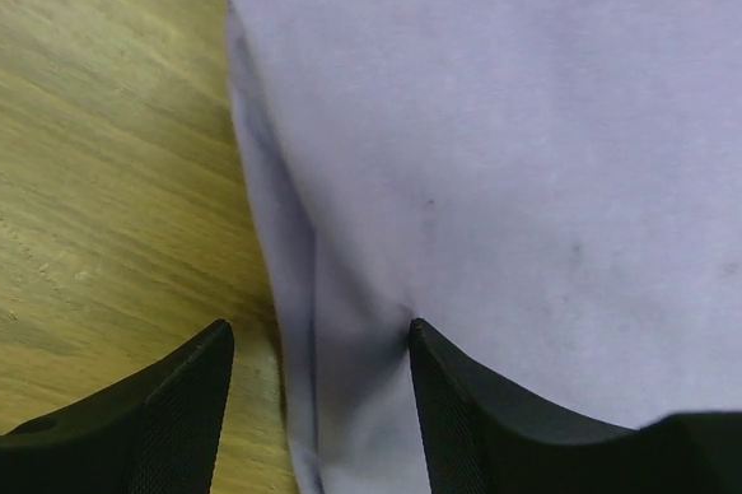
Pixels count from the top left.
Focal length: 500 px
Right now, the cloth at [526, 186] is 2.9 inches from the gripper tips.
